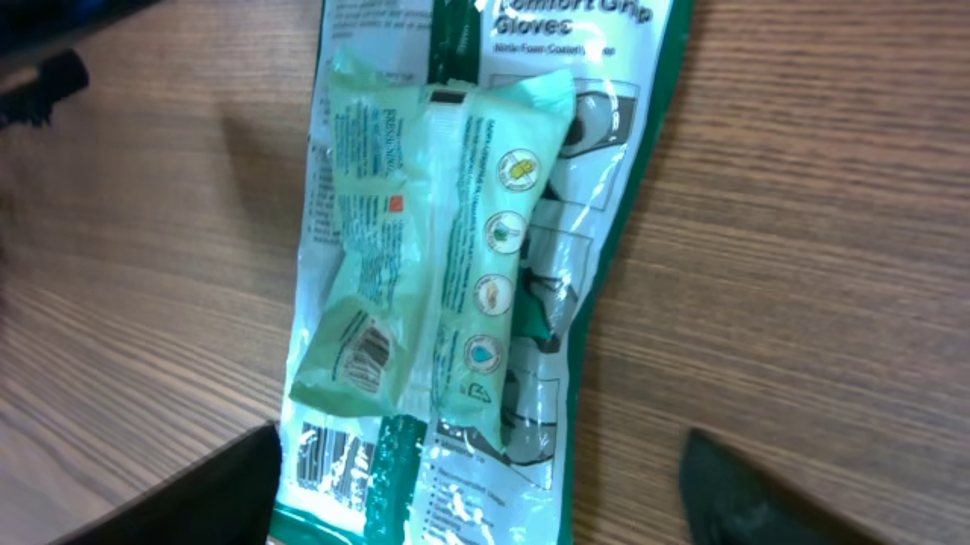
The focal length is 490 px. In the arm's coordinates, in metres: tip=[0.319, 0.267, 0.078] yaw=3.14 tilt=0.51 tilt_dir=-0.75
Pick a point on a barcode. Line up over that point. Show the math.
Barcode: pixel (335, 459)
Where the gripper would land: (561, 362)
Gap right in the picture ≈ -0.098 m
Gap up in the picture ≈ -0.055 m
Picture right, in the arm's axes = (cos(yaw), sin(yaw)) = (cos(3.14), sin(3.14)) = (-1.000, 0.002)
Picture up, in the arm's axes = (-sin(yaw), cos(yaw)) = (-0.002, -1.000)
Move = gap right × picture right + gap up × picture up = -0.098 × (-1.000, 0.002) + (-0.055) × (-0.002, -1.000) = (0.098, 0.055) m
Target = tip + move = (0.319, 0.267) + (0.098, 0.055) = (0.417, 0.322) m
Length of the move = √(0.098² + 0.055²) = 0.112 m
Lined up before the move (within 0.02 m)? 0.112 ≥ 0.02, so no
